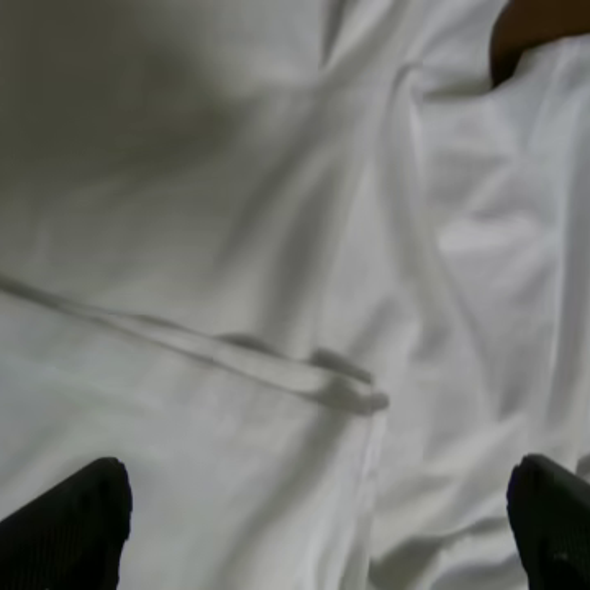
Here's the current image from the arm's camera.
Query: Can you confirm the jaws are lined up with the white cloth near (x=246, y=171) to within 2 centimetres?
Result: no
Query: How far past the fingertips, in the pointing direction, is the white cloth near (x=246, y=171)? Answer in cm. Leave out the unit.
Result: 13.5
